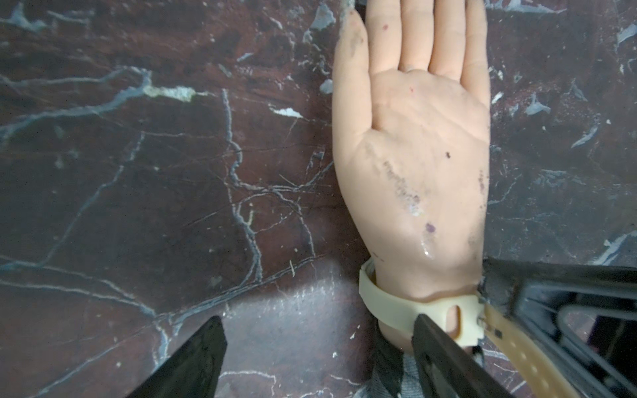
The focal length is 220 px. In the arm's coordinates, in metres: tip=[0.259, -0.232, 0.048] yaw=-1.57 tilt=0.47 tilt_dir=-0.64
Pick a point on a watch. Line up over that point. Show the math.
Watch: at (396, 305)
Spot straight below the gripper: (300, 286)
Offset right in the picture ≈ 0.036 m
Offset up in the picture ≈ 0.004 m
Picture right, in the arm's axes = (cos(yaw), sin(yaw)) = (cos(-1.57), sin(-1.57)) = (0.001, -1.000)
Picture up, in the arm's axes = (-sin(yaw), cos(yaw)) = (1.000, 0.001)
Move = offset right * picture right + offset up * picture up = 0.036 * (0.001, -1.000) + 0.004 * (1.000, 0.001) = (0.004, -0.036) m
New position = tip + move = (0.259, -0.232) + (0.004, -0.036) = (0.263, -0.268) m
Length of the move = sqrt(0.004^2 + (-0.036)^2) = 0.036 m
Already lined up (within 0.02 m)? 0.036 >= 0.02, so no
